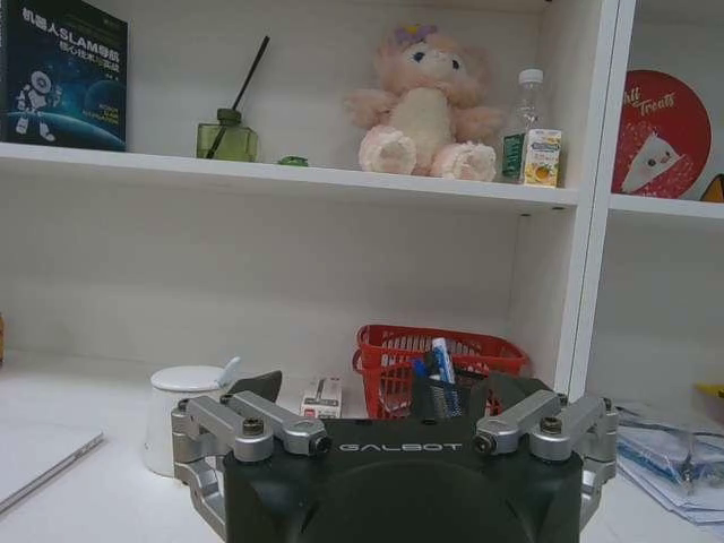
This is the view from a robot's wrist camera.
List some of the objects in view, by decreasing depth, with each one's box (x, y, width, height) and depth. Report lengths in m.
- green glass bottle: [197, 109, 61, 53]; 0.733 m
- dark blue book: [0, 0, 128, 152]; 0.670 m
- small white box: [300, 378, 42, 41]; 0.651 m
- pink plush toy: [346, 26, 156, 155]; 0.642 m
- red plastic basket: [352, 325, 176, 94]; 0.614 m
- clear plastic bottle: [501, 69, 45, 114]; 0.613 m
- yellow juice carton: [523, 129, 39, 59]; 0.565 m
- clear plastic bag: [617, 404, 107, 91]; 0.535 m
- black mesh pen holder: [411, 370, 78, 49]; 0.509 m
- white ceramic mug: [144, 365, 82, 112]; 0.448 m

